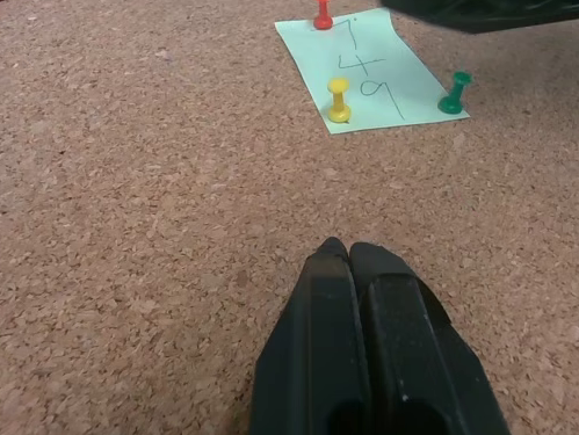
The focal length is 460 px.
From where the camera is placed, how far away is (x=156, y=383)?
8.9 cm

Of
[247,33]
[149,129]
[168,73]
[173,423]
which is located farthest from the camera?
[247,33]

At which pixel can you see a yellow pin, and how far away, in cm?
(337, 98), 14.3 cm

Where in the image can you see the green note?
(373, 70)

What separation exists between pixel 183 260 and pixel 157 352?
0.023 metres

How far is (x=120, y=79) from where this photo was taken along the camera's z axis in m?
0.159

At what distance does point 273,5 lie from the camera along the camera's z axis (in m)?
0.206

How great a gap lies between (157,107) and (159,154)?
2.4 centimetres

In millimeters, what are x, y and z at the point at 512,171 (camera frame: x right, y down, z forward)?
(68, -14, 137)

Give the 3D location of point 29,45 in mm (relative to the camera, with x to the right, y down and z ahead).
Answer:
(-95, -63, 171)

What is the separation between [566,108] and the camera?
0.163 m

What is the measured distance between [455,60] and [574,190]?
77 millimetres

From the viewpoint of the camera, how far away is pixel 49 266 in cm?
10.6

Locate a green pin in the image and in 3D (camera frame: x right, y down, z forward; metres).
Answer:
(451, 106), at (0.056, -0.038, 0.155)

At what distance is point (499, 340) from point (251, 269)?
58mm

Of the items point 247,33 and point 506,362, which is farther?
point 247,33

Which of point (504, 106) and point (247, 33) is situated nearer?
point (504, 106)

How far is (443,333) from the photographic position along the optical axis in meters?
0.068

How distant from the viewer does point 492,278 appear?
10.9cm

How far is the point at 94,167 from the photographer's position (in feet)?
0.423
